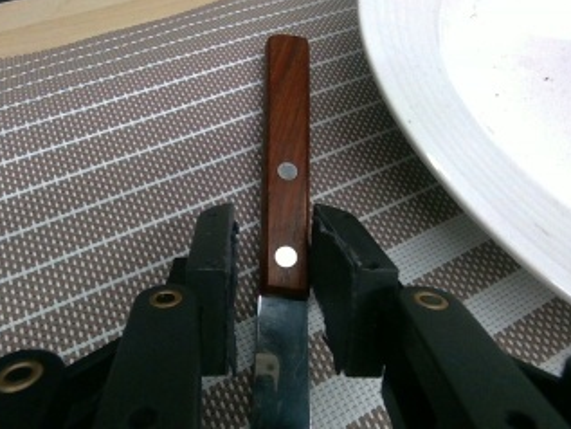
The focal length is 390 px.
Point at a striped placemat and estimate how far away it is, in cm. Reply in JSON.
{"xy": [76, 143], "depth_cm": 12.8}
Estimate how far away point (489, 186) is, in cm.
9.0
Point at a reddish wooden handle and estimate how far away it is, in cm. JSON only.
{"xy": [285, 220], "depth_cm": 9.5}
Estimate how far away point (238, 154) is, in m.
0.13
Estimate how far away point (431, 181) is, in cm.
12.9
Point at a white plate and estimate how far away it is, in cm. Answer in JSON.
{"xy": [498, 65], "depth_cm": 14.4}
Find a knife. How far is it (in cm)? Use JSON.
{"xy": [280, 379], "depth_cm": 8.2}
